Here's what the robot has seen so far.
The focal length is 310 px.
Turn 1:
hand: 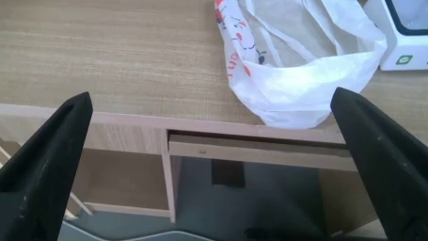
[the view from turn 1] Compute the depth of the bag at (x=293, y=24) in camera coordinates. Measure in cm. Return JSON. {"estimate_cm": 50.3}
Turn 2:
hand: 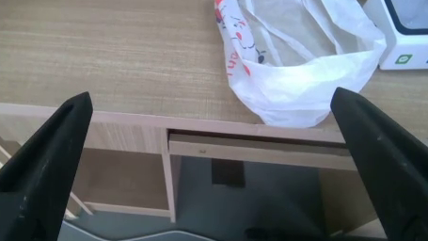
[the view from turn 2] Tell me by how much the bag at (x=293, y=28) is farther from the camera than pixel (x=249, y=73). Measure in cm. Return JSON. {"estimate_cm": 13.8}
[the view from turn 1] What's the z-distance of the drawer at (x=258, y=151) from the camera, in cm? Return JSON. {"estimate_cm": 50.7}
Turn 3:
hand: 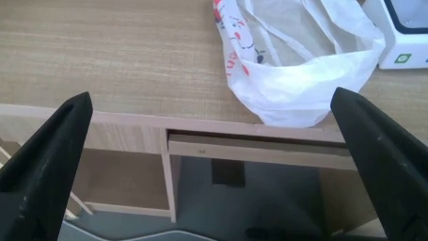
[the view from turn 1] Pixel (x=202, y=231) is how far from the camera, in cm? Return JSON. {"estimate_cm": 101.8}
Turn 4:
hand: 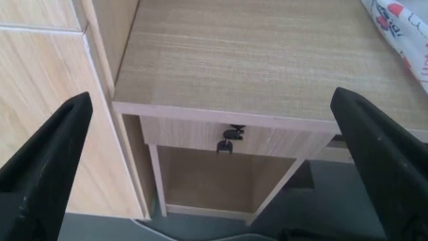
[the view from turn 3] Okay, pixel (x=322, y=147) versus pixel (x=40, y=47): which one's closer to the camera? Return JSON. {"estimate": "pixel (x=40, y=47)"}
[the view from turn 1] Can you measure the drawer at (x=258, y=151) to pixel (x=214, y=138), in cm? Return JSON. {"estimate_cm": 7.3}
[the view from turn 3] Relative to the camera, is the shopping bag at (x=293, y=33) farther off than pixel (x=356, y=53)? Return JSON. {"estimate": true}
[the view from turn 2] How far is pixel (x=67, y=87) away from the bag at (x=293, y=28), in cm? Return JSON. {"estimate_cm": 35.4}
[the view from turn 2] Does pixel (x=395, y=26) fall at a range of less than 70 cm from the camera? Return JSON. {"estimate": true}
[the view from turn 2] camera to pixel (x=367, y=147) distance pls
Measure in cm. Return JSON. {"estimate_cm": 11.2}
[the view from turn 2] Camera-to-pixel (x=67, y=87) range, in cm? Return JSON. {"estimate_cm": 40.1}
